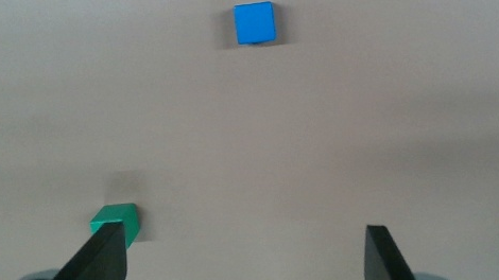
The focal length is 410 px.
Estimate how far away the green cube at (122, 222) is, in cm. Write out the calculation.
Physical size: about 6.3 cm
Endpoints: (99, 212), (138, 229)
Apparent size = sqrt((138 - 99)^2 + (229 - 212)^2) = 43 px
Depth = focal length * physical size / apparent size = 410 * 6.3 / 43 = 60.1 cm
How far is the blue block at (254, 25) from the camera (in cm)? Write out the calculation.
Physical size: about 5.1 cm
Endpoints: (252, 3), (257, 43)
Apparent size = sqrt((257 - 252)^2 + (43 - 3)^2) = 40 px
Depth = focal length * physical size / apparent size = 410 * 5.1 / 40 = 52.3 cm
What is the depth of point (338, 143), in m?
0.60
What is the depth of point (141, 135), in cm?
60.8
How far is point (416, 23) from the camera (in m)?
0.57
